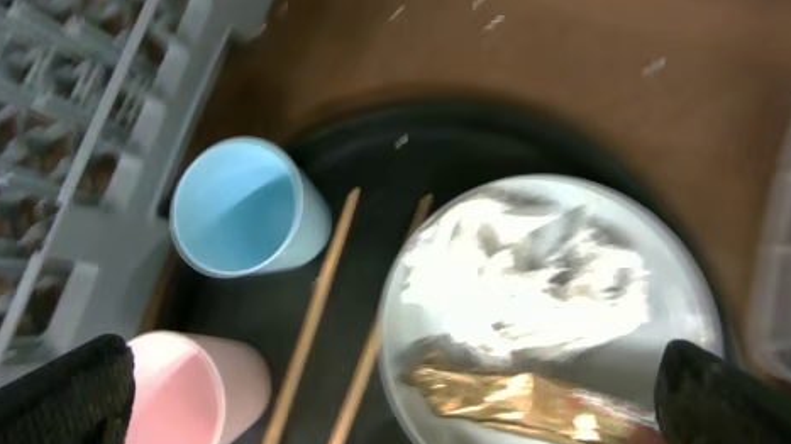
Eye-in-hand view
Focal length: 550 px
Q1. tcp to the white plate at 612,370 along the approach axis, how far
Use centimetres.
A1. The forward offset of the white plate at 612,370 from the gripper's fingertips along the tool axis is 16.8 cm.

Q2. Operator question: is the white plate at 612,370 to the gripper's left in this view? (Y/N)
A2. N

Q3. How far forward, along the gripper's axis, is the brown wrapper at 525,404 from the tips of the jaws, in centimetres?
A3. The remaining forward travel before the fingers are even with the brown wrapper at 525,404 is 15.0 cm.

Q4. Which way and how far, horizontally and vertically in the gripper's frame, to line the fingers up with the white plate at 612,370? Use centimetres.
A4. The in-plane displacement from the gripper axis to the white plate at 612,370 amounts to 12.7 cm right and 16.9 cm down.

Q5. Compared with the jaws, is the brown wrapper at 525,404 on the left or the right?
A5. Measured against the claw, the brown wrapper at 525,404 lies right.

